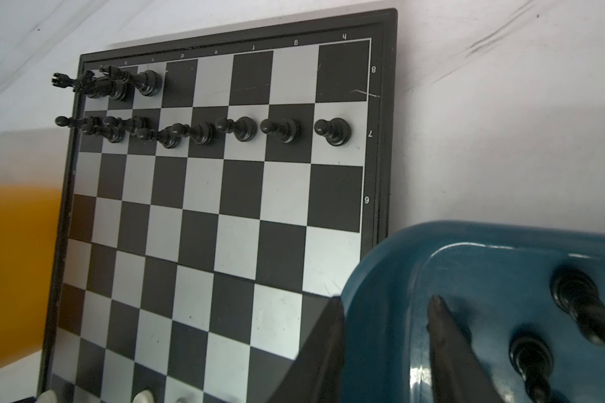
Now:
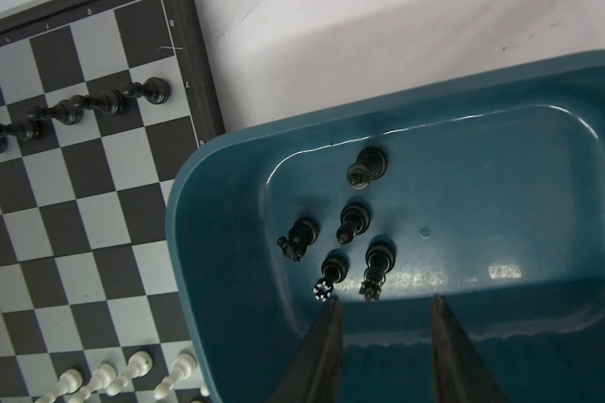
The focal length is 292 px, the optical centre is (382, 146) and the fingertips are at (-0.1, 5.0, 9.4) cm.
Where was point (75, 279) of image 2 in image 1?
[187, 296]
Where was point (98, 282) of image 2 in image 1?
[208, 308]
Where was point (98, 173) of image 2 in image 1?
[248, 196]
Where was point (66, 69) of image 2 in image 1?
[256, 89]
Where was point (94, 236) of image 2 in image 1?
[221, 258]
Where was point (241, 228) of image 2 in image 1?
[391, 309]
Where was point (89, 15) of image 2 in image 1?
[294, 46]
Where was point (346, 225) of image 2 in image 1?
[524, 364]
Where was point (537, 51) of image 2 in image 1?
out of view
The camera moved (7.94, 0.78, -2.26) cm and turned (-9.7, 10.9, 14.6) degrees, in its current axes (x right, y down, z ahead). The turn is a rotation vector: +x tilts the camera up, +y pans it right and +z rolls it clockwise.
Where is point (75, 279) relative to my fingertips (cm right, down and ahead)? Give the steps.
Same point in image 1: (187, 296)
Lens distortion: small
Corrected for the turn = (187, 296) rotated by (9.7, -10.9, -14.6) degrees = (161, 307)
Shift in x = 161 − 75 = 86 px
Pixels from centre = 161 − 382 = -221 px
Depth = (focal length × move right − pixels from centre × move ahead) / shift = (292 × 7.94 − (-221) × (-2.26)) / 86 = (2318.48 − 499.46) / 86 = 1819.02 / 86 = 21.2 cm
Right of the camera ≈ -22.4 cm
Down from the camera ≈ 9.1 cm
Offset = (right, down, depth) − fingertips = (-22.4, 9.1, 21.2) − (-0.1, 5.0, 9.4) = (-22.3, 4.1, 11.8) cm
If I closed now, would that point be between the fingertips? no
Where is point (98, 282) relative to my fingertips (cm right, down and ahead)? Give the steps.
Same point in image 1: (208, 308)
Lens distortion: small
Corrected for the turn = (208, 308) rotated by (9.7, -10.9, -14.6) degrees = (189, 309)
Shift in x = 189 − 98 = 91 px
Pixels from centre = 189 − 382 = -193 px
Depth = (focal length × move right − pixels from centre × move ahead) / shift = (292 × 7.94 − (-193) × (-2.26)) / 91 = (2318.48 − 436.18) / 91 = 1882.3 / 91 = 20.7 cm
Right of the camera ≈ -20.2 cm
Down from the camera ≈ 9.1 cm
Offset = (right, down, depth) − fingertips = (-20.2, 9.1, 20.7) − (-0.1, 5.0, 9.4) = (-20.1, 4.1, 11.3) cm
If I closed now, would that point be between the fingertips? no
